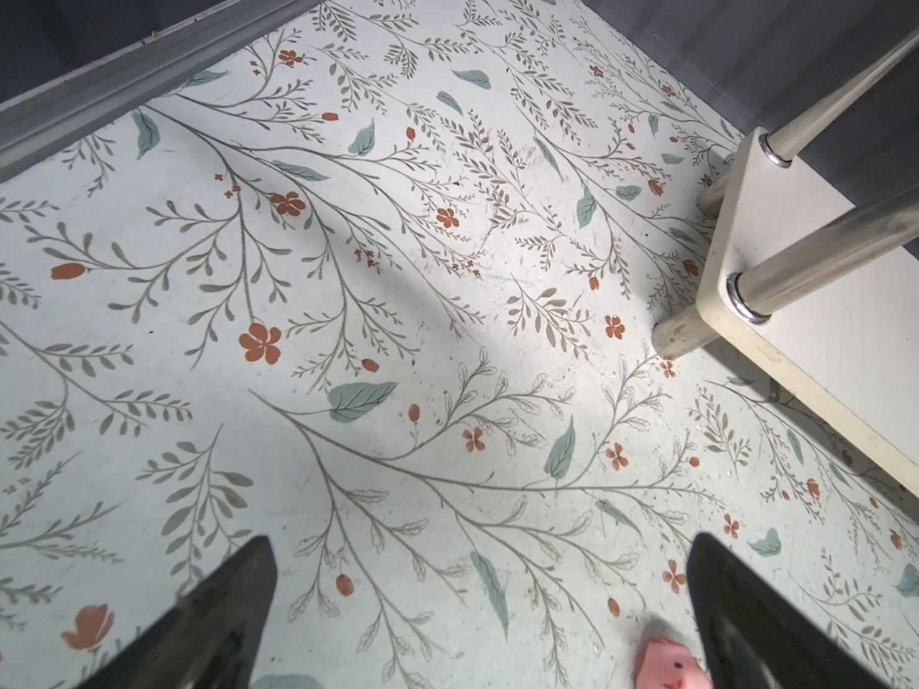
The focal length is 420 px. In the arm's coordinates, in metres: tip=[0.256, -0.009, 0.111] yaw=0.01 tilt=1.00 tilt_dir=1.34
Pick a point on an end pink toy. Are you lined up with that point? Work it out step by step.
End pink toy: pixel (663, 667)
Going straight down, the gripper lands at: (393, 562)
Gap right in the image ≈ 0.122 m
Gap up in the image ≈ -0.039 m
Image right, in the arm's axes = (cos(yaw), sin(yaw)) = (cos(0.01), sin(0.01)) = (1.000, 0.010)
Image up, in the arm's axes = (-sin(yaw), cos(yaw)) = (-0.010, 1.000)
Move = gap right × image right + gap up × image up = 0.122 × (1.000, 0.010) + (-0.039) × (-0.010, 1.000) = (0.122, -0.038) m
Goal = tip + move = (0.256, -0.009) + (0.122, -0.038) = (0.378, -0.047) m
Distance to move = √(0.122² + (-0.038)²) = 0.128 m
Lined up (within 0.02 m)? 0.128 ≥ 0.02, so no
